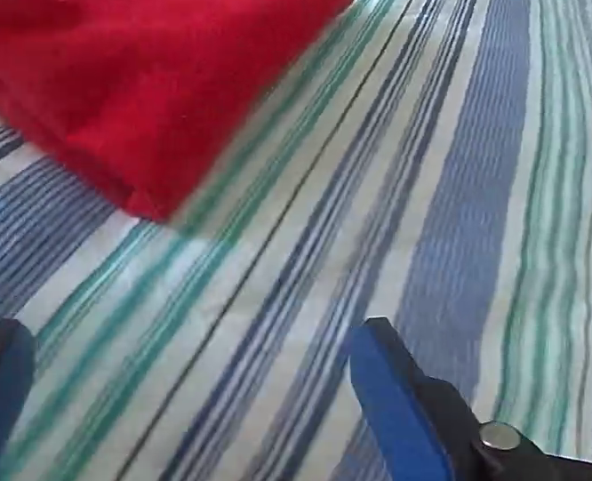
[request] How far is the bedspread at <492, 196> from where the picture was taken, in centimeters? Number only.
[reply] 35.0
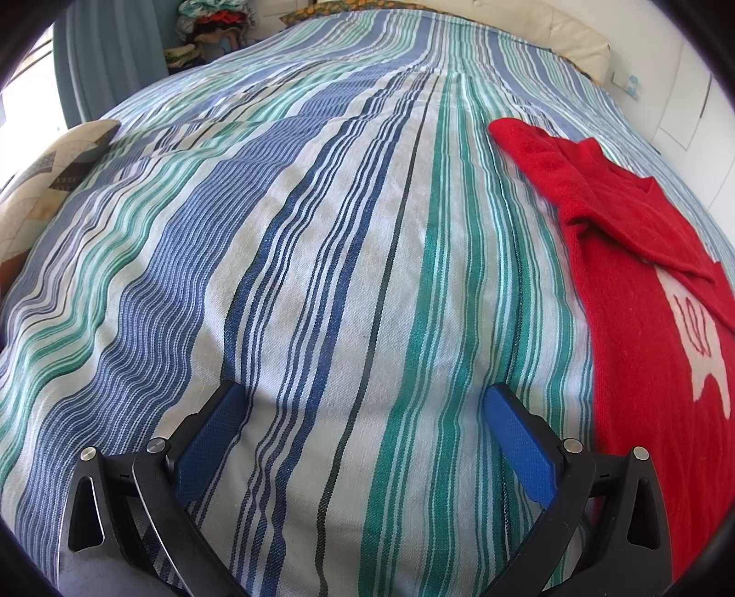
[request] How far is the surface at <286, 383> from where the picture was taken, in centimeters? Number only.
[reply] 8.8
